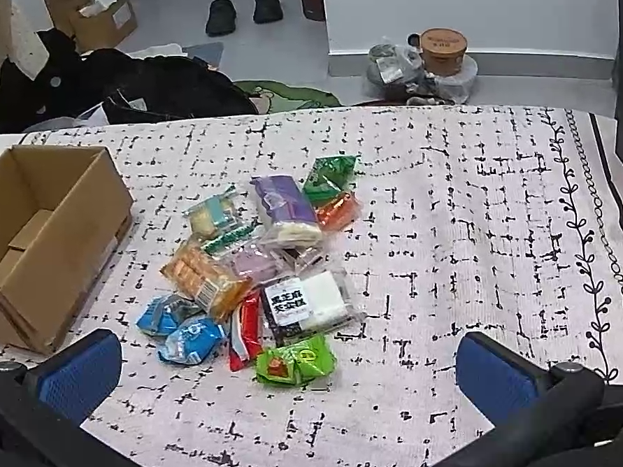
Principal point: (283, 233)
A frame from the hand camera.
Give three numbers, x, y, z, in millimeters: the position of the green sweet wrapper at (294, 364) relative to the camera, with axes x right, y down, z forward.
(5, 116, 376)
